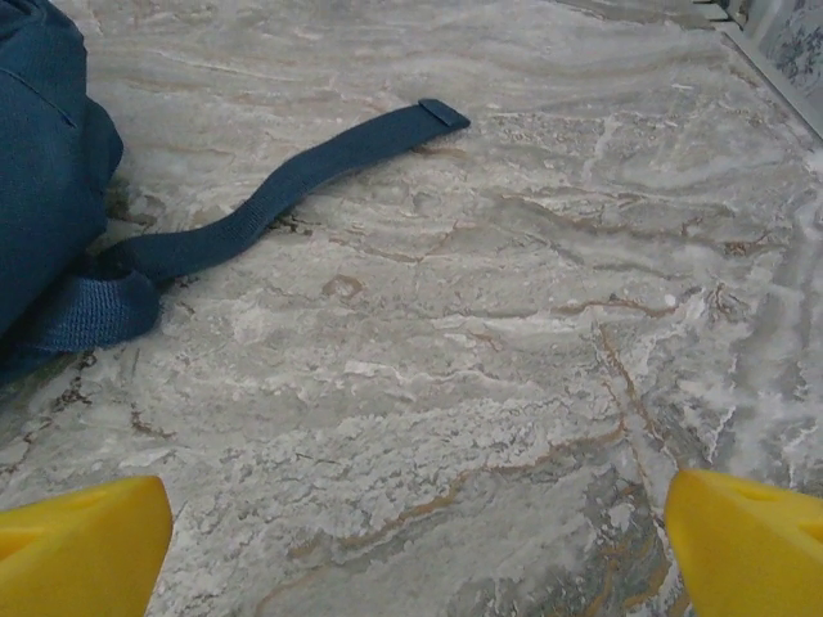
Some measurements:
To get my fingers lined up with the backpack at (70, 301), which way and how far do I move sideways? Left: 4.3 inches.
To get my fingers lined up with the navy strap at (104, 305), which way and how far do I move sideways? Left: 3.9 inches.
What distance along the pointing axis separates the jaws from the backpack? About 2.8 inches.
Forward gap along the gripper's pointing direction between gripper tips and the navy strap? About 2.9 inches.
